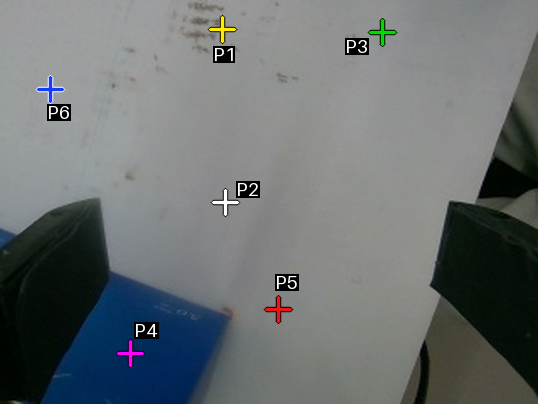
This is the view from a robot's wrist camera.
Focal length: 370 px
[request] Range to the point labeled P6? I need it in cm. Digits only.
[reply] 28.9
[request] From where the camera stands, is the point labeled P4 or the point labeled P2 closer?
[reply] point labeled P4
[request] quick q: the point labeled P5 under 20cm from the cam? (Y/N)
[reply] N.
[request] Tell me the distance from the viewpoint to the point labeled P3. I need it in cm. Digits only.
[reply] 27.8
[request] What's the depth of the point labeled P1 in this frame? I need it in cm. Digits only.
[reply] 28.2
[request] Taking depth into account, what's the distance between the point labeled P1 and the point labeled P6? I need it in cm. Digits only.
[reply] 15.2
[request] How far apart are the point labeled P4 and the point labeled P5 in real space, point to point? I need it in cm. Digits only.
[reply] 12.3
